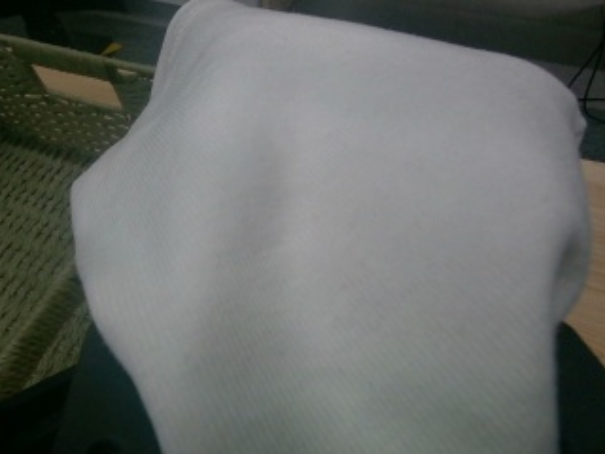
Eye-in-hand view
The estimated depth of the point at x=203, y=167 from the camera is 6.6 centimeters.
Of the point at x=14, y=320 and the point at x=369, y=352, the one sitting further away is the point at x=14, y=320.
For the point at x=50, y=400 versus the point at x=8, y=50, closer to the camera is the point at x=50, y=400.
